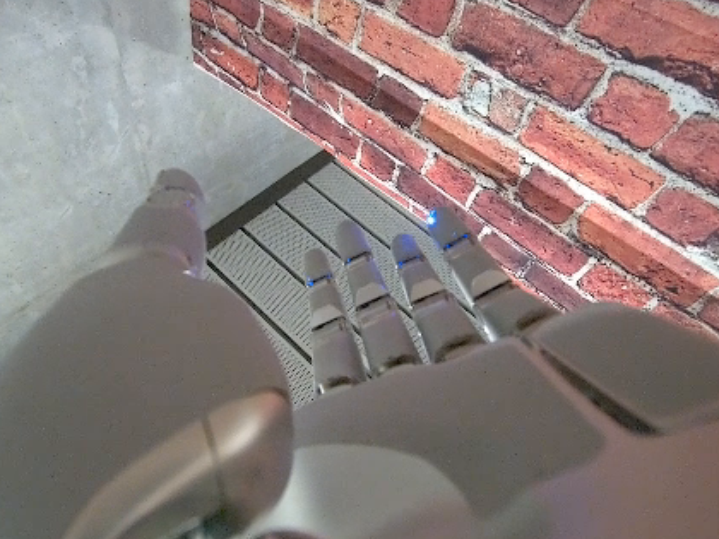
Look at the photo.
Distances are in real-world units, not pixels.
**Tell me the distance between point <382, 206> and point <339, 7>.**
approximately 115.9 cm

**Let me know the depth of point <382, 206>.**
approximately 178.0 cm

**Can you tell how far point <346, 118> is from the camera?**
approximately 73.6 cm

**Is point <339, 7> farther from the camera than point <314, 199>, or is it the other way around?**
point <314, 199>

